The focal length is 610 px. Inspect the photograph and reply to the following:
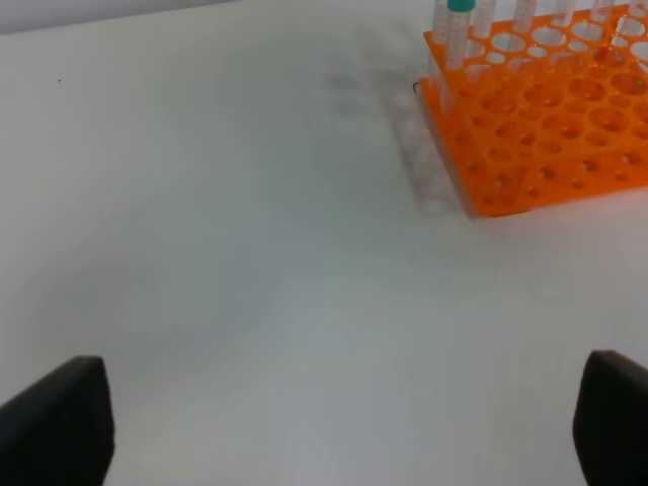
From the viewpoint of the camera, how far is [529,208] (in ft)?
1.512

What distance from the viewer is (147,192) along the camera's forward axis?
18.75 inches

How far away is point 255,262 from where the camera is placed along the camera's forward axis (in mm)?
439

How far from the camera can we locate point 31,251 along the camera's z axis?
0.443 metres

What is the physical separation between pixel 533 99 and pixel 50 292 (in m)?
0.378

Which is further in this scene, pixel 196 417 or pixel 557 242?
pixel 557 242

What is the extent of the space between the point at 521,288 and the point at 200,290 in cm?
22.3

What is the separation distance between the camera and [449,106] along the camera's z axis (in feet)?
1.594

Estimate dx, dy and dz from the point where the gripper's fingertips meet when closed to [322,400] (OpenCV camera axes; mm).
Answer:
(-9, 65, 255)

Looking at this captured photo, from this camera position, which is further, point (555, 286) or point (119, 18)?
point (119, 18)

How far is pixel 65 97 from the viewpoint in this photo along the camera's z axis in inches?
21.23

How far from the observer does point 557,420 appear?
1.223 ft

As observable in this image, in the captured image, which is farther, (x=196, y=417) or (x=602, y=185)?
(x=602, y=185)

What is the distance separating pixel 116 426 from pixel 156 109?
0.277m

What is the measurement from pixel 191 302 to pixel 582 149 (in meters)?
0.292

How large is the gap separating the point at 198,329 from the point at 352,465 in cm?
13.4

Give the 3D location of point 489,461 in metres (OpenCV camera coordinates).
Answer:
(0.092, 0.124, 0.358)

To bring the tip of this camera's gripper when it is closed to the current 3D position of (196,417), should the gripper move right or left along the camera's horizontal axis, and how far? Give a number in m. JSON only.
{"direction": "left", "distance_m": 0.084}

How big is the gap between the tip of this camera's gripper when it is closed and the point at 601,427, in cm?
4.8

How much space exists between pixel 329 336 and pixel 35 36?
1.393 ft

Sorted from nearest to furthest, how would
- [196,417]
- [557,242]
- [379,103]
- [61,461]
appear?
1. [61,461]
2. [196,417]
3. [557,242]
4. [379,103]

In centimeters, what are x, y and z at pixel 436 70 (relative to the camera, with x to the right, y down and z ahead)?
(8.5, -14.2, 49.7)

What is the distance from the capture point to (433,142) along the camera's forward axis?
20.01 inches

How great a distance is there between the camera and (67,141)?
0.508 metres

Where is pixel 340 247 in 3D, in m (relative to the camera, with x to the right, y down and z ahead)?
(0.007, 0.001, 0.447)

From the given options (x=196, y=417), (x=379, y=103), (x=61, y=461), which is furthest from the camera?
(x=379, y=103)

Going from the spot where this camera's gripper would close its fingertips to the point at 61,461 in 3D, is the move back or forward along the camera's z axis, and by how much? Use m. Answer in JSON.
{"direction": "back", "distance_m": 0.020}
